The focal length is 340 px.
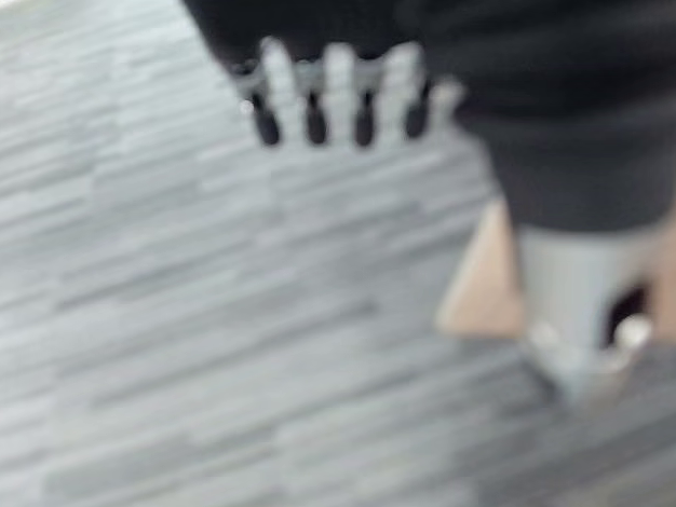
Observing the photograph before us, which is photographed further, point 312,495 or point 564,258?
point 312,495

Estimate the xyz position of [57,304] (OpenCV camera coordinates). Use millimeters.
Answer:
(-463, 86, 571)

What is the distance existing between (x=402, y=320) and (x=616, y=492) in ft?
0.91

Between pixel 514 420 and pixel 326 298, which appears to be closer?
pixel 514 420

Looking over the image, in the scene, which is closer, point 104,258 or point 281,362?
point 281,362

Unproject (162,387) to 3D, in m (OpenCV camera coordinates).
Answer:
(-0.238, 0.183, 0.459)

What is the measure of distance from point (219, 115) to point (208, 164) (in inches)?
6.15

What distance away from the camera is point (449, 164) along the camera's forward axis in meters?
0.60

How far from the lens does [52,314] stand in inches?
22.10

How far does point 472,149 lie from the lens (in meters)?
0.61

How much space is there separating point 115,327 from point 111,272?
0.365 ft

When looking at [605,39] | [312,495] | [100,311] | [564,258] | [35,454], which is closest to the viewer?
[605,39]

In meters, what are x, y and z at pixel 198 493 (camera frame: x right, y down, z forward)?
(-0.161, 0.277, 0.381)

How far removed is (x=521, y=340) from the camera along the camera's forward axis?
410 mm

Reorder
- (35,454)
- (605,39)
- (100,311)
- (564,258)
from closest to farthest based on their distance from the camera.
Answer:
(605,39), (564,258), (35,454), (100,311)

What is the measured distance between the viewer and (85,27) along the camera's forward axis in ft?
4.01

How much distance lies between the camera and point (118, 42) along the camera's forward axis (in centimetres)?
110.5

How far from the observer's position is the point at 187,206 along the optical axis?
649mm

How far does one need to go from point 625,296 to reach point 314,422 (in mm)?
339

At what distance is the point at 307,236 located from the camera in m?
0.56

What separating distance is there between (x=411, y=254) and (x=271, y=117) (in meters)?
0.33

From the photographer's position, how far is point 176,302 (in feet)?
1.75

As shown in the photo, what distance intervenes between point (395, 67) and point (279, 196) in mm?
426
